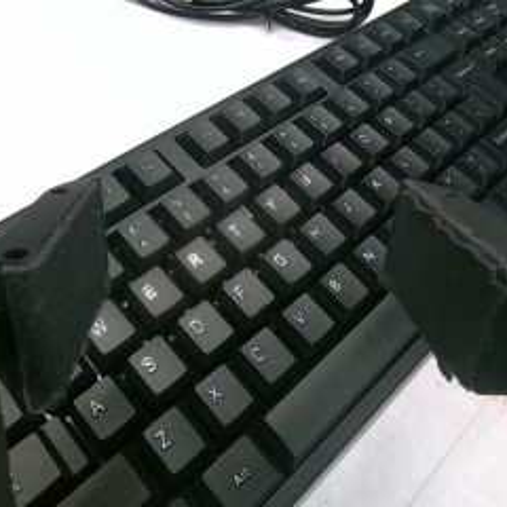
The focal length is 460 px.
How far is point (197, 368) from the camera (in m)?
0.141
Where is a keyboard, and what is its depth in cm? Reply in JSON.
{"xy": [256, 347], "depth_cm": 14.4}
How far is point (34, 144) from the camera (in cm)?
19.6
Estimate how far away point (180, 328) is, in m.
0.143
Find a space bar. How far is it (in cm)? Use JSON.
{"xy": [309, 412], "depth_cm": 13.7}
